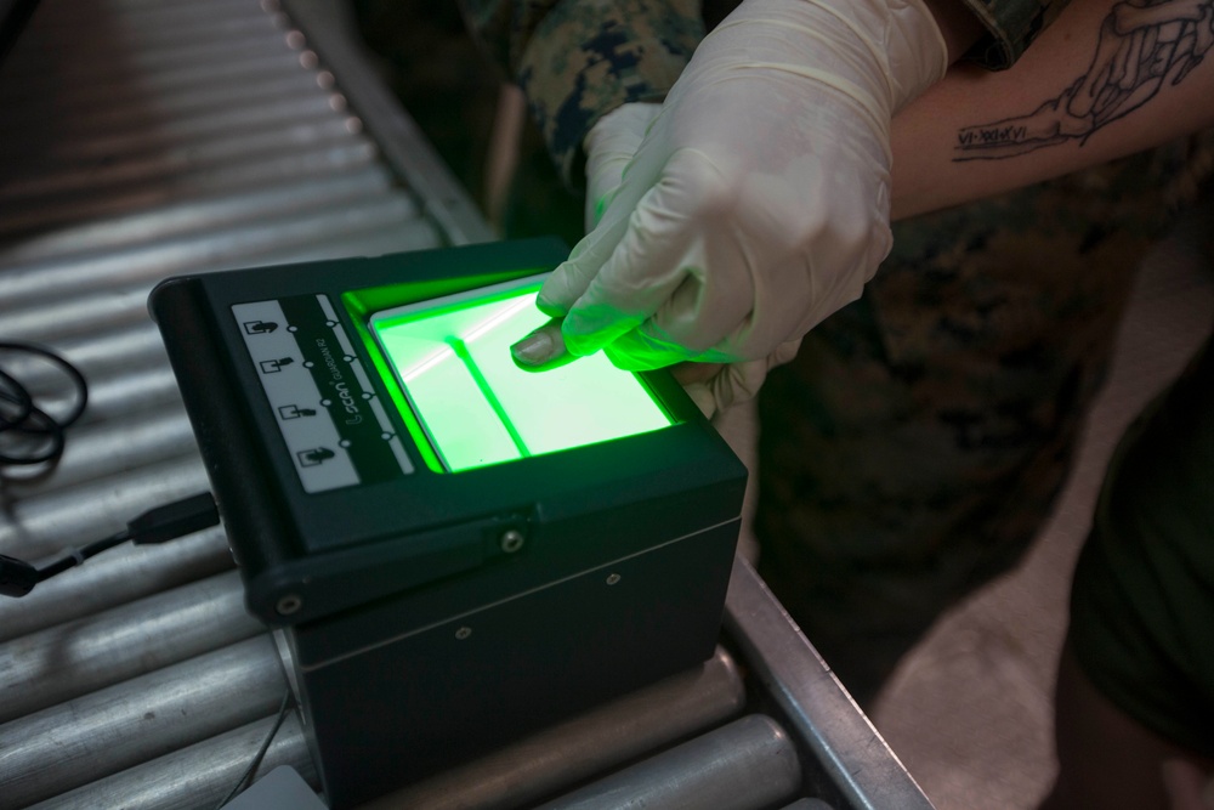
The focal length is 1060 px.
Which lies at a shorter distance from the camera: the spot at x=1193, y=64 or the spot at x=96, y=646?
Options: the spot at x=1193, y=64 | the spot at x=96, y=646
the spot at x=96, y=646
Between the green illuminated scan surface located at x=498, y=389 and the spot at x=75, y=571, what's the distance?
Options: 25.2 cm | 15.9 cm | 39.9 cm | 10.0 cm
15.9 cm
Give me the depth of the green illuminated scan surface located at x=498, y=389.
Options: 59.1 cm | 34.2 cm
34.2 cm
